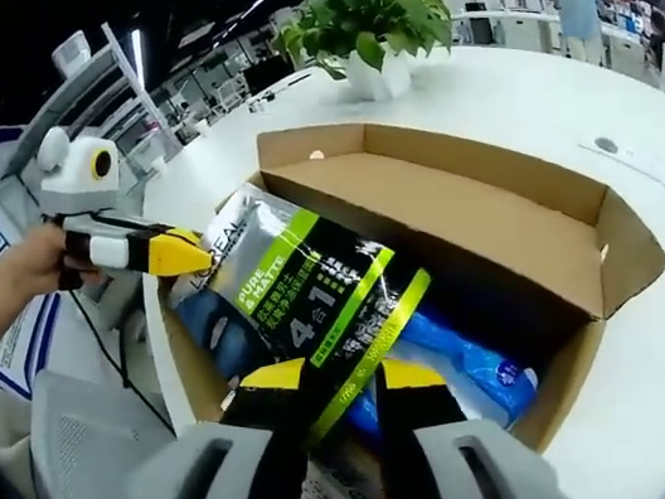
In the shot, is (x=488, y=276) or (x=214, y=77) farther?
(x=214, y=77)

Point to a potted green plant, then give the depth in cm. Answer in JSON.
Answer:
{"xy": [372, 23], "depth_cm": 34.4}

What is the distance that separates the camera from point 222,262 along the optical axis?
0.174 m

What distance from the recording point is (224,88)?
428.9 centimetres

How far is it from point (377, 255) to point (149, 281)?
46.8cm

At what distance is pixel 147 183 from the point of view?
1.161 m

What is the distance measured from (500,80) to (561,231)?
1.585ft

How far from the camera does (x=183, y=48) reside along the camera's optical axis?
4.140 meters

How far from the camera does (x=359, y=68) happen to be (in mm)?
451

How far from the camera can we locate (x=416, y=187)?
0.199 meters

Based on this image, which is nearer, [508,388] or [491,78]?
[508,388]

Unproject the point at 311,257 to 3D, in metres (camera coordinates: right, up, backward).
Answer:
(-0.012, -0.005, -0.149)

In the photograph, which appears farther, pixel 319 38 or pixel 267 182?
pixel 319 38

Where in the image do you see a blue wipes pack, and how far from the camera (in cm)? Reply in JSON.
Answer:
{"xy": [454, 357], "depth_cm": 12.6}

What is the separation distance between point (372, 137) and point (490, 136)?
0.166 meters

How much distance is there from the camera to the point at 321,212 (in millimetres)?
205

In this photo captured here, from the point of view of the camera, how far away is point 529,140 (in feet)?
0.841

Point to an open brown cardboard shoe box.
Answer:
(466, 218)

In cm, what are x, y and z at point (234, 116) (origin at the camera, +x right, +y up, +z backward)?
(-48.4, 64.8, -112.4)

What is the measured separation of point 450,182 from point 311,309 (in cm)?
16.9

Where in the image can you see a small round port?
[606,145]
